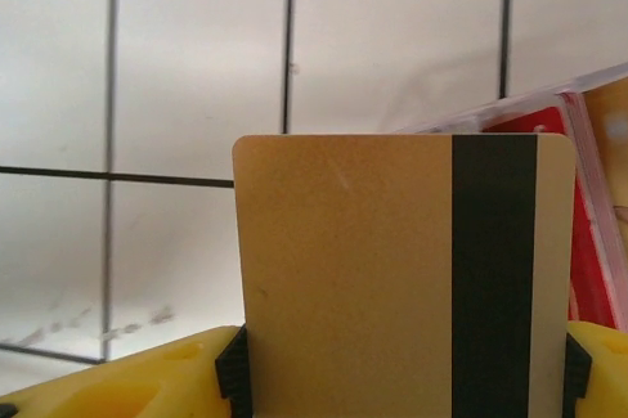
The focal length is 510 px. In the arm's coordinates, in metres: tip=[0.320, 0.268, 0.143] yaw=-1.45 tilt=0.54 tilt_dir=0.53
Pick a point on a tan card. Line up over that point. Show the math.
Tan card: pixel (345, 287)
Where the gripper would land: (400, 351)
Gap right in the image ≈ -0.005 m
Gap up in the image ≈ 0.015 m
Image right, in the arm's axes = (cos(yaw), sin(yaw)) = (cos(-1.45), sin(-1.45)) = (0.121, -0.993)
Image up, in the arm's axes = (-sin(yaw), cos(yaw)) = (0.993, 0.121)
Move = gap right × image right + gap up × image up = -0.005 × (0.121, -0.993) + 0.015 × (0.993, 0.121) = (0.014, 0.007) m
New position = tip + move = (0.320, 0.268) + (0.014, 0.007) = (0.334, 0.275) m
Length of the move = √(0.014² + 0.007²) = 0.016 m
Lined up already (within 0.02 m)? 0.016 < 0.02, so yes
